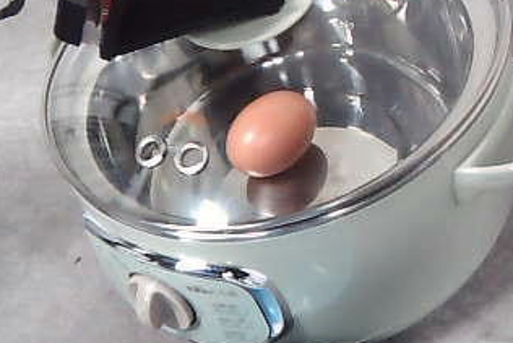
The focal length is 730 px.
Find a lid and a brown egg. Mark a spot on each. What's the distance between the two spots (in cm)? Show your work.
Lid: at (398, 47), depth ~ 42.2 cm
Brown egg: at (271, 132), depth ~ 41.3 cm
Offset across the image ~ 8.9 cm
Depth offset = 42.2 - 41.3 = 0.9 cm
Total distance = sqrt(offset across the image**2 + depth offset**2) = sqrt(8.9**2 + 0.9**2) = 8.9 cm
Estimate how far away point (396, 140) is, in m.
0.451
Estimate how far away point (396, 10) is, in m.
0.405
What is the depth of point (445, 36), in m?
0.380
